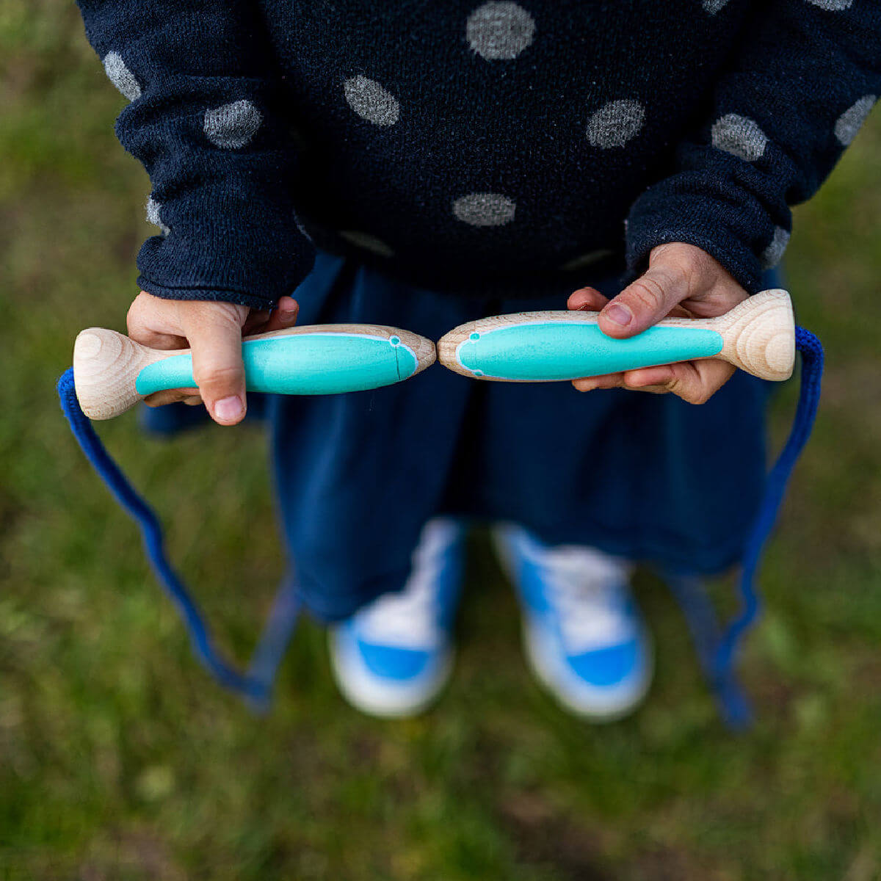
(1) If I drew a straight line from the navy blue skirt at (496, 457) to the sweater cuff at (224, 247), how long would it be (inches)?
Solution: Roughly 9.3 inches.
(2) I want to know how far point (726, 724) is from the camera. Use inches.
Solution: Roughly 33.8 inches.
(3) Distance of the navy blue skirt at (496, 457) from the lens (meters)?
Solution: Roughly 0.711 meters.
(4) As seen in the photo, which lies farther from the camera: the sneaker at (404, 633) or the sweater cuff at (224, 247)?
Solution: The sneaker.
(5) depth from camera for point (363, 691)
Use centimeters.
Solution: Roughly 85.4 centimeters.
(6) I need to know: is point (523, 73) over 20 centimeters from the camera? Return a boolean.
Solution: True
